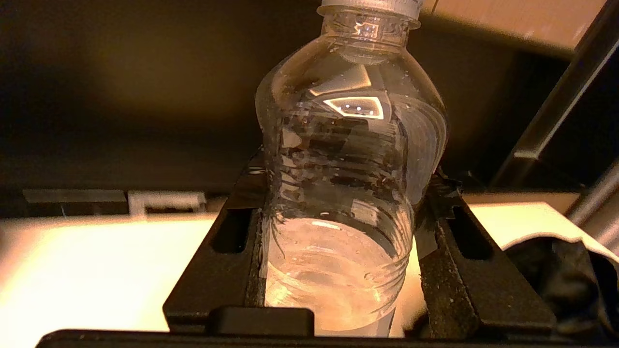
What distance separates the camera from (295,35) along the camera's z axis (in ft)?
1.176

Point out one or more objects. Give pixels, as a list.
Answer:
- clear plastic water bottle [338, 194]

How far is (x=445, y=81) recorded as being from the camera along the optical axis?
1.516 feet

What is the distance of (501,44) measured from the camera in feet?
1.457
